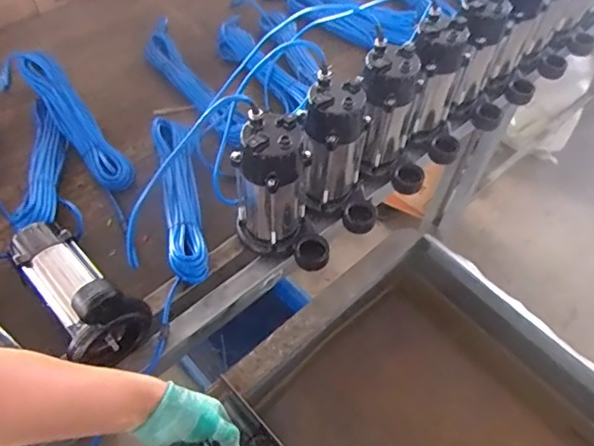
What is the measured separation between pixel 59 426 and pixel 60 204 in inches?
17.89

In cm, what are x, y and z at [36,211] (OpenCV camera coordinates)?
(-41.7, -1.9, 80.6)

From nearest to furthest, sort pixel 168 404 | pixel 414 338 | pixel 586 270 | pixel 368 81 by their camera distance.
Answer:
pixel 168 404
pixel 368 81
pixel 414 338
pixel 586 270

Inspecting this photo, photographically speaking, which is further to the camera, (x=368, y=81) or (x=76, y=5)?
(x=76, y=5)

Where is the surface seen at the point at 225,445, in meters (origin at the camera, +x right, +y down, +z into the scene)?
(-0.084, 0.259, 0.592)

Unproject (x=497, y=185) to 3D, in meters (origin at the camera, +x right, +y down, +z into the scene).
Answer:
(0.813, -0.152, 2.087)

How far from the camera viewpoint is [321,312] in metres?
0.806

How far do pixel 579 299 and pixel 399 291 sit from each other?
1.071m

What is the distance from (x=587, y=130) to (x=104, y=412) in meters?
2.529

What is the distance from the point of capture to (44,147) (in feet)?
2.986

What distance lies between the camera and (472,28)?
907 millimetres

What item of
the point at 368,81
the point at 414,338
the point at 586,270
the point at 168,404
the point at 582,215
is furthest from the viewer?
the point at 582,215

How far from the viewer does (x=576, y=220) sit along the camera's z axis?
216.7 centimetres

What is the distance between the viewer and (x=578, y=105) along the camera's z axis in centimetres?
205.3

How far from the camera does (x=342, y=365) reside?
40.16 inches

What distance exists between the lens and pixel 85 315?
630 millimetres

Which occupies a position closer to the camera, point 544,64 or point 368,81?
point 368,81

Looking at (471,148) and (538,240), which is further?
(538,240)

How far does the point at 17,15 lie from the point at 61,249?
0.740 metres

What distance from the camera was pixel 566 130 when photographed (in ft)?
6.586

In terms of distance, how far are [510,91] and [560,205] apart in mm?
1362

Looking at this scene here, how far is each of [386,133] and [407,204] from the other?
0.843m

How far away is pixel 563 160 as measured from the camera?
2.438 metres
